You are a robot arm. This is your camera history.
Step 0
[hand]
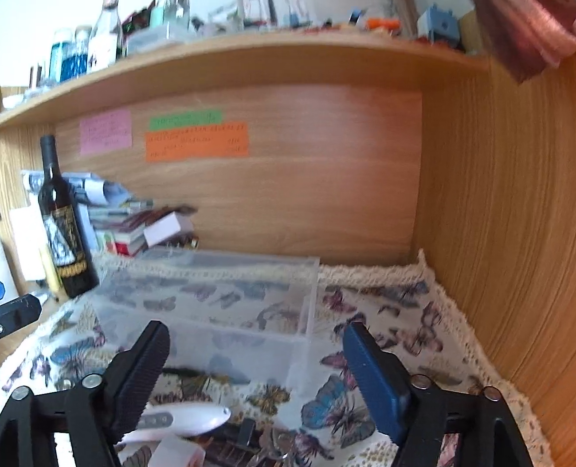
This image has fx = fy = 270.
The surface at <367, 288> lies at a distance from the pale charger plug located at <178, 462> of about 371 millimetres.
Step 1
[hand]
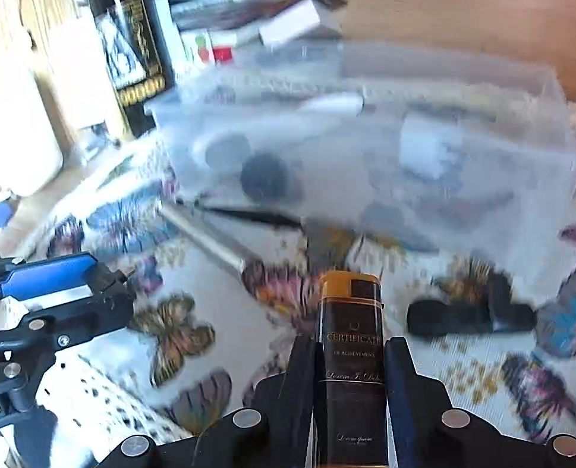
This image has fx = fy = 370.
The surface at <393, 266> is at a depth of 180 millimetres.
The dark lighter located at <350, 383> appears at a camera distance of 102 millimetres.
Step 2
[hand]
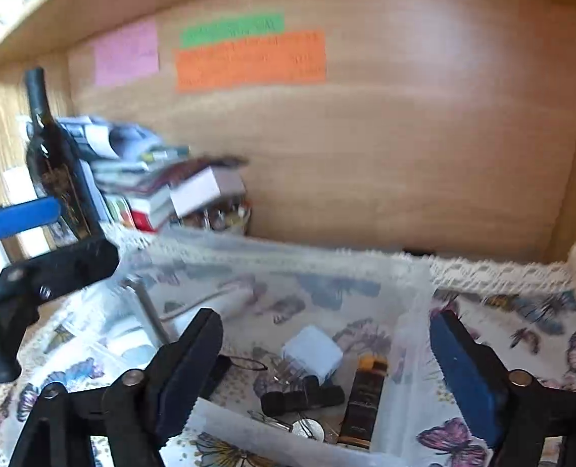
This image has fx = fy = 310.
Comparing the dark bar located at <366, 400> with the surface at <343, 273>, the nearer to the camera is the dark bar located at <366, 400>.
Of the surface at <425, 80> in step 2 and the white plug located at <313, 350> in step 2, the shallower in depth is the white plug located at <313, 350> in step 2.
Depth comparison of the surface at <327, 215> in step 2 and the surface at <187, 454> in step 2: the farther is the surface at <327, 215> in step 2.
